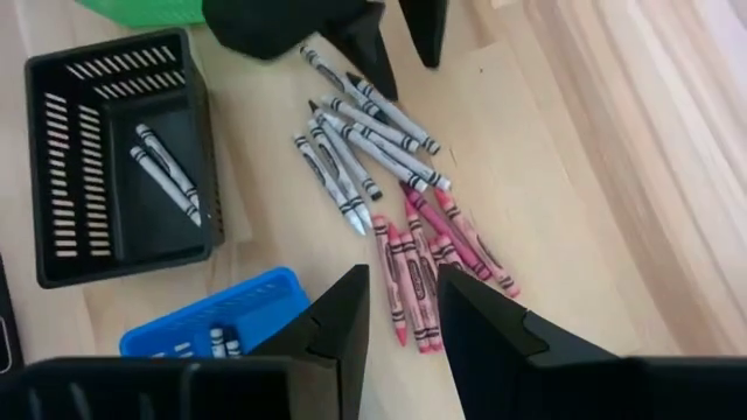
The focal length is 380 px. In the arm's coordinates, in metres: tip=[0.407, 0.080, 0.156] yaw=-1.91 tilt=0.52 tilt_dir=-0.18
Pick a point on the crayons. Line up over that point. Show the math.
Crayons: pixel (358, 169)
Going straight down, the gripper lands at: (406, 274)
Offset right in the picture: about -0.034 m
Offset up in the picture: about 0.075 m
Picture right, in the arm's axes = (cos(yaw), sin(yaw)) = (cos(-1.91), sin(-1.91)) = (-0.333, -0.943)
Picture up, in the arm's axes = (-sin(yaw), cos(yaw)) = (0.943, -0.333)
Move = offset right * picture right + offset up * picture up = -0.034 * (-0.333, -0.943) + 0.075 * (0.943, -0.333) = (0.082, 0.007) m
Target = tip + move = (0.407, 0.080) + (0.082, 0.007) = (0.489, 0.087) m
Distance to move = sqrt(0.082^2 + 0.007^2) = 0.082 m
Lined up before moving (within 0.02 m)? 0.082 >= 0.02, so no
